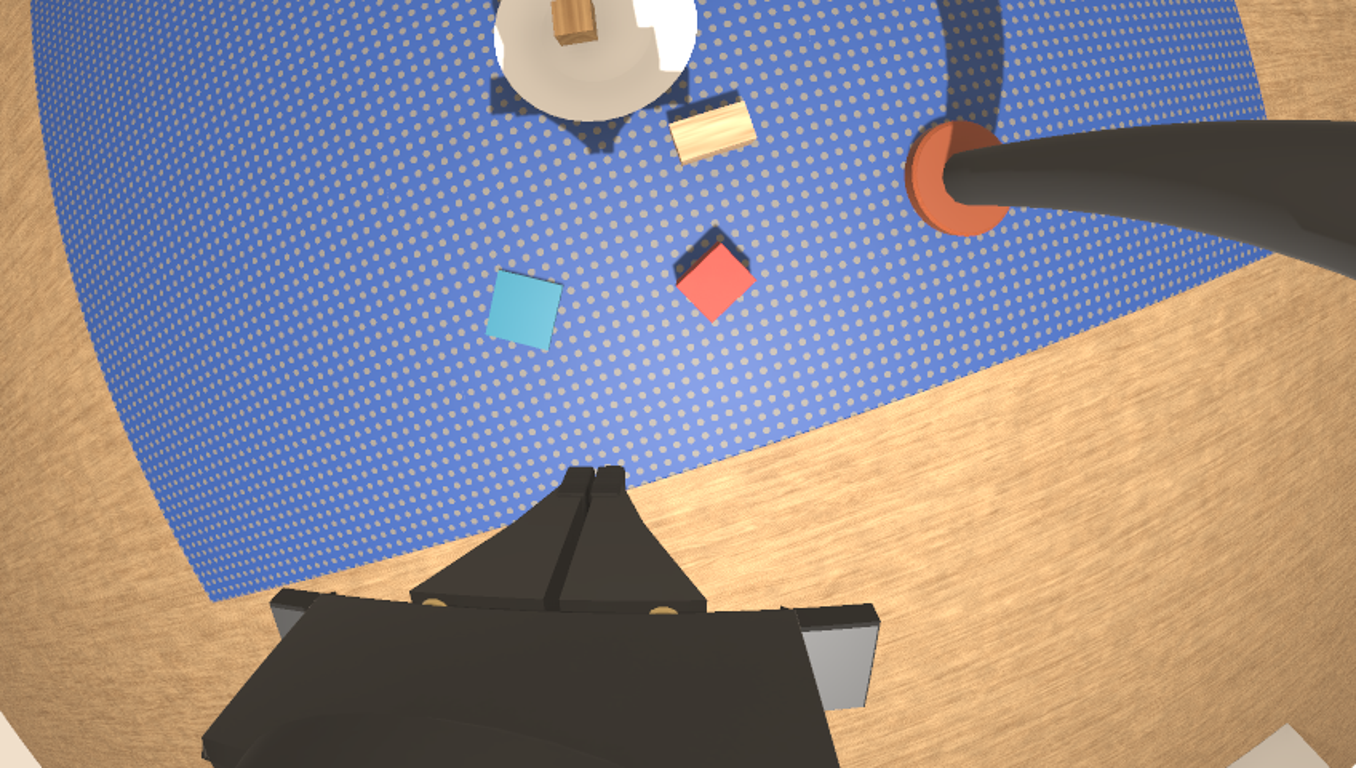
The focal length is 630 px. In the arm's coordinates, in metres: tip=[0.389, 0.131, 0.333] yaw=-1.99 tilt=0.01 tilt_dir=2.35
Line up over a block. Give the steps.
Block: pixel (715, 282)
Going straight down, the gripper lands at: (653, 307)
Gap right in the image: about 0.044 m
Gap up in the image: about 0.023 m
Image right, in the arm's axes = (cos(yaw), sin(yaw)) = (cos(-1.99), sin(-1.99)) = (-0.407, -0.913)
Image up, in the arm's axes = (-sin(yaw), cos(yaw)) = (0.913, -0.407)
Move = gap right * image right + gap up * image up = 0.044 * (-0.407, -0.913) + 0.023 * (0.913, -0.407) = (0.003, -0.050) m
Target = tip + move = (0.389, 0.131) + (0.003, -0.050) = (0.392, 0.081) m
Length of the move = sqrt(0.003^2 + (-0.050)^2) = 0.050 m
Lined up before the move (within 0.02 m)? 0.050 >= 0.02, so no
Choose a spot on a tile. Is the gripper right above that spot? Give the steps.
Tile: pixel (523, 309)
Going straight down, the gripper lands at: (653, 307)
Gap right in the image: about -0.099 m
Gap up in the image: about 0.002 m
Image right, in the arm's axes = (cos(yaw), sin(yaw)) = (cos(-1.99), sin(-1.99)) = (-0.407, -0.913)
Image up, in the arm's axes = (-sin(yaw), cos(yaw)) = (0.913, -0.407)
Move = gap right * image right + gap up * image up = -0.099 * (-0.407, -0.913) + 0.002 * (0.913, -0.407) = (0.042, 0.090) m
Target = tip + move = (0.389, 0.131) + (0.042, 0.090) = (0.431, 0.221) m
Length of the move = sqrt(0.042^2 + 0.090^2) = 0.099 m
Lined up (within 0.02 m)? 0.099 >= 0.02, so no
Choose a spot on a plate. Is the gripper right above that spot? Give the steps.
Plate: pixel (602, 66)
Going straight down, the gripper lands at: (653, 307)
Gap right in the image: about -0.036 m
Gap up in the image: about 0.183 m
Image right, in the arm's axes = (cos(yaw), sin(yaw)) = (cos(-1.99), sin(-1.99)) = (-0.407, -0.913)
Image up, in the arm's axes = (-sin(yaw), cos(yaw)) = (0.913, -0.407)
Move = gap right * image right + gap up * image up = -0.036 * (-0.407, -0.913) + 0.183 * (0.913, -0.407) = (0.182, -0.042) m
Target = tip + move = (0.389, 0.131) + (0.182, -0.042) = (0.571, 0.089) m
Length of the move = sqrt(0.182^2 + (-0.042)^2) = 0.187 m
Lined up (within 0.02 m)? 0.187 >= 0.02, so no
